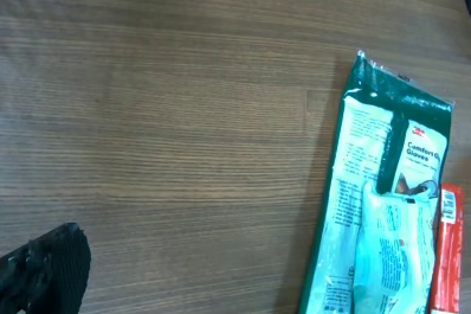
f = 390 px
How far should the fingers shift up or down, in the wrist frame, to be in line with the packet at column 397, row 248? Answer: down by 16.6 centimetres
How much does the wrist need to advance for the fingertips to be even with the barcode at column 449, row 198? Answer: 24.3 centimetres
My fingers vs the packet at column 397, row 248: how far apart, left to right? Answer: right by 8.7 centimetres
L/R offset to the barcode at column 449, row 198 from the tips? Answer: right by 16.4 centimetres
